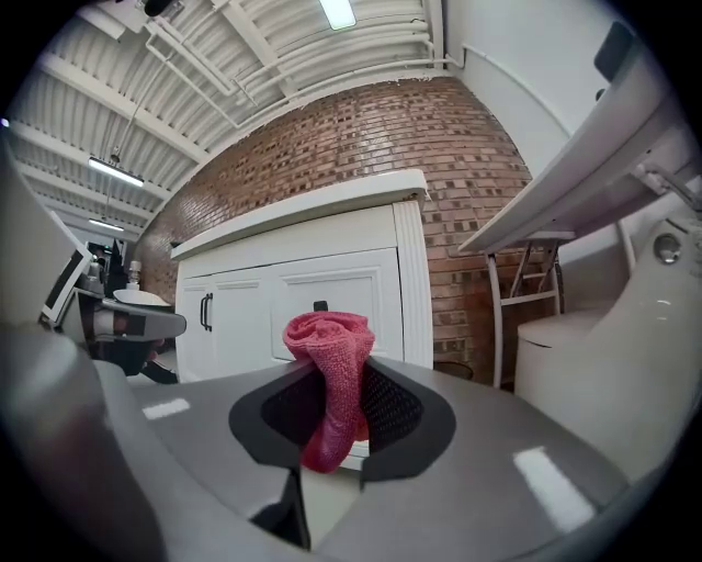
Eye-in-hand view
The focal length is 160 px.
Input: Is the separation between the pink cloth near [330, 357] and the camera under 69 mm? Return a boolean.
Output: false
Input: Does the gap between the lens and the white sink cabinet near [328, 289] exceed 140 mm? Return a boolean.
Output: true
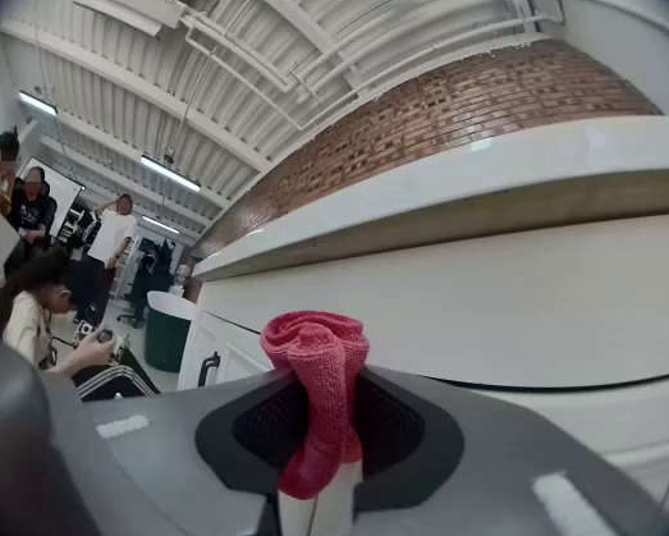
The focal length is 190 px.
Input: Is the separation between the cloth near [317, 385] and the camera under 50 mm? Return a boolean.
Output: false
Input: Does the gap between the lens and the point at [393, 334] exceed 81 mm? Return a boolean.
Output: true
